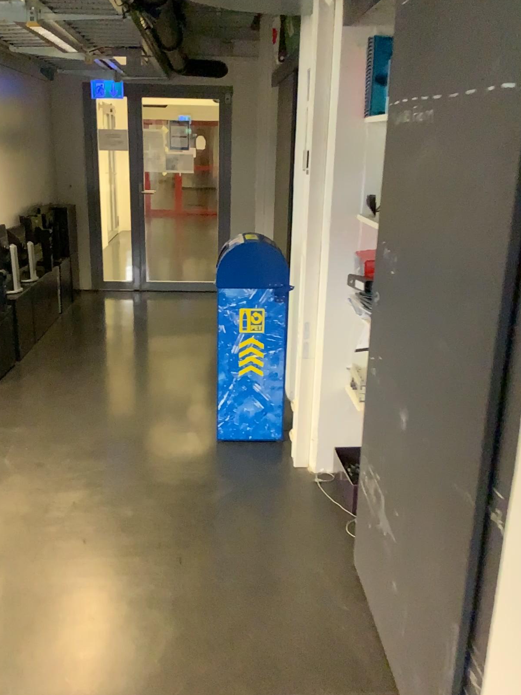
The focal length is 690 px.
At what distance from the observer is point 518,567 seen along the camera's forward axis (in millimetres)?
1137

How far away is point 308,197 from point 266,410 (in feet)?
3.67

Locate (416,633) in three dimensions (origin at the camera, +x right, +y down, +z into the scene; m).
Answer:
(0.41, 0.75, 1.85)

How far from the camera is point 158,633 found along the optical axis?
226cm

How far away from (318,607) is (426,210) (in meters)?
1.42

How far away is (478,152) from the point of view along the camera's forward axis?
145 cm

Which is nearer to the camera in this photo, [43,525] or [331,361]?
[43,525]

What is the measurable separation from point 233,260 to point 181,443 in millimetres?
1013

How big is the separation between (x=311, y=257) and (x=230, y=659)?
70.9 inches

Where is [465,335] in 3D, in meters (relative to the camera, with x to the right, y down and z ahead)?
(0.45, -0.03, 1.54)

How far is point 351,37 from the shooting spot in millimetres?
2896

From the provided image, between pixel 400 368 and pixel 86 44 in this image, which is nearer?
pixel 400 368

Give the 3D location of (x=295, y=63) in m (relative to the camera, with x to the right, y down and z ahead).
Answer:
(0.20, -1.61, 3.93)

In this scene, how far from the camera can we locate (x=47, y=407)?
13.4 ft

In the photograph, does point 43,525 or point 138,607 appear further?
point 43,525

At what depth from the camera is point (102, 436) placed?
3.72m

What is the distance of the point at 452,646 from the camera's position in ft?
5.29

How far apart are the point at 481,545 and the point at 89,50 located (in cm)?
403

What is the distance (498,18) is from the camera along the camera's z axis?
135cm

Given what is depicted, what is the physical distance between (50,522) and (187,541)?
59 centimetres

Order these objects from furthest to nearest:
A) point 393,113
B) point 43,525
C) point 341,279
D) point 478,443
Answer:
1. point 341,279
2. point 43,525
3. point 393,113
4. point 478,443

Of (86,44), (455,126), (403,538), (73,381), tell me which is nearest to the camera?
(455,126)

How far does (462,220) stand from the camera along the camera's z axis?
60.7 inches
